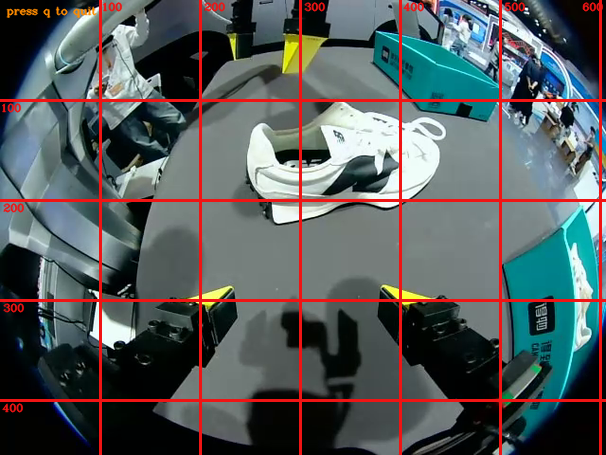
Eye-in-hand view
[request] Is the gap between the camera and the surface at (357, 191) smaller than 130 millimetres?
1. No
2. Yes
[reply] 1
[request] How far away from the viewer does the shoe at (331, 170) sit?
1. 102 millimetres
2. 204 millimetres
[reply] 2
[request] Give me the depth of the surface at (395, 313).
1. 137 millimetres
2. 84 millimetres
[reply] 2
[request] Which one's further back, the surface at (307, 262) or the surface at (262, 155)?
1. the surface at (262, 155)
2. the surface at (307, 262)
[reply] 2
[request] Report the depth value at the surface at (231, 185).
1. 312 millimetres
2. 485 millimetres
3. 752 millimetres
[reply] 1
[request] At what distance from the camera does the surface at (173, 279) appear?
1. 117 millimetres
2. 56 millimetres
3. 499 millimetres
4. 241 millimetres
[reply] 4
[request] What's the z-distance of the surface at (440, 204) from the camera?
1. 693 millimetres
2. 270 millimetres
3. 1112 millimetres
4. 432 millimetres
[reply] 2
